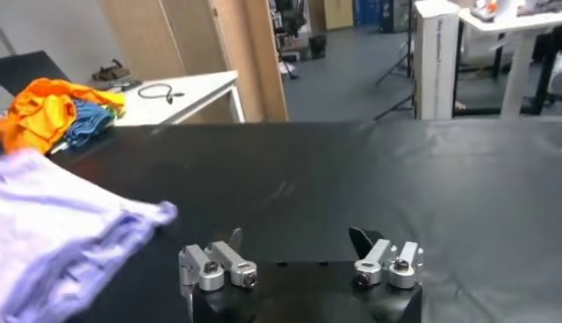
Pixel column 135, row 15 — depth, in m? Approx. 2.132m.
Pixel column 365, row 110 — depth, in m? Approx. 2.647m.
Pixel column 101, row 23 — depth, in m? Approx. 3.733m.
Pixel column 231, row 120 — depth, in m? Approx. 2.306m.
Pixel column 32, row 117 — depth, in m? Approx. 0.795m.
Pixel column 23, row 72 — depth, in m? Approx. 1.219m.
